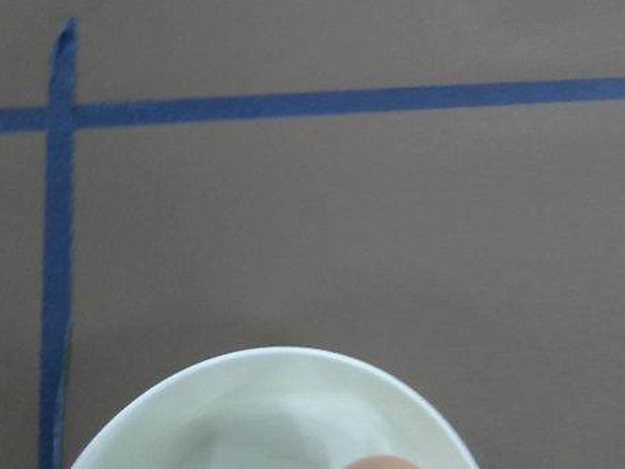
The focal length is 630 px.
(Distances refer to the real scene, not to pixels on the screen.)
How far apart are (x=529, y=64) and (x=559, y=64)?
0.042 feet

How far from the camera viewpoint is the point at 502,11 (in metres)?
0.264

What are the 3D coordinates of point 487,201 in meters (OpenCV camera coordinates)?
(0.067, -0.013, 0.240)

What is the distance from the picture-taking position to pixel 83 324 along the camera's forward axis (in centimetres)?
21.8

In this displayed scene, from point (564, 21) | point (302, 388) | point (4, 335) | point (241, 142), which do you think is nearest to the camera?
point (302, 388)

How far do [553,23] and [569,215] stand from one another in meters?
0.085

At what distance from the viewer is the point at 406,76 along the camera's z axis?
0.829 ft

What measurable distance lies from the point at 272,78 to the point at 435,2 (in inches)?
3.04

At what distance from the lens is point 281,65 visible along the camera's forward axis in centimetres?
25.1

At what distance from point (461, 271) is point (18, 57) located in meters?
0.185

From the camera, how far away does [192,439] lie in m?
0.200

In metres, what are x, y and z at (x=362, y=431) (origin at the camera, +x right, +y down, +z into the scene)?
(0.016, 0.063, 0.201)

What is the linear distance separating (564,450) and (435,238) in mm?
87

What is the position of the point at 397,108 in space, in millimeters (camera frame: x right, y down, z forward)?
(33, -50, 249)

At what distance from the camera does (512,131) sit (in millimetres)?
249

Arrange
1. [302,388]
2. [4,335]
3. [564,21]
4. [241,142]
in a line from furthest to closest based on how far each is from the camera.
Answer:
[564,21] → [241,142] → [4,335] → [302,388]

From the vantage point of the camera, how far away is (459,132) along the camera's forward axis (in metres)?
0.247

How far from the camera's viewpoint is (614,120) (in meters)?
0.253

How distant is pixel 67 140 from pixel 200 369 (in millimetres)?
108

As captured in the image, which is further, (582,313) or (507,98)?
(507,98)

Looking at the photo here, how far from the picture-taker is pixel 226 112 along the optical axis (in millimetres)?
243

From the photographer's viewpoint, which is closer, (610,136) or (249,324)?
(249,324)

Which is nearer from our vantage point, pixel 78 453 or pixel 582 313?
pixel 78 453
